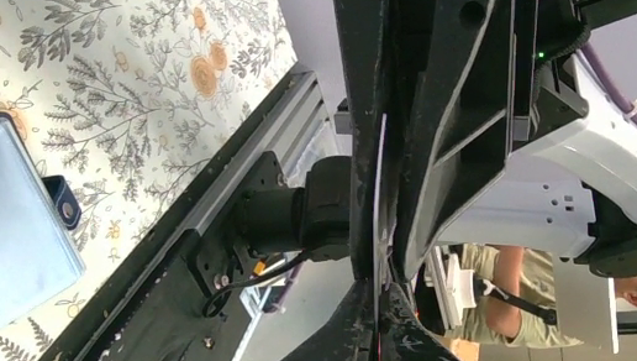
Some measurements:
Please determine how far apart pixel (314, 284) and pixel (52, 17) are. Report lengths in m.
0.421 m
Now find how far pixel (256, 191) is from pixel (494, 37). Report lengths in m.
0.400 m
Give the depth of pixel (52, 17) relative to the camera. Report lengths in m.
0.375 m
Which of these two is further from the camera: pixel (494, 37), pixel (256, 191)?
pixel (256, 191)
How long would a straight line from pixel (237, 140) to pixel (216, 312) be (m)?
0.184 m
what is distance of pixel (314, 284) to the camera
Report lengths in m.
0.680 m
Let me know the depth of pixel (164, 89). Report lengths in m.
0.471 m
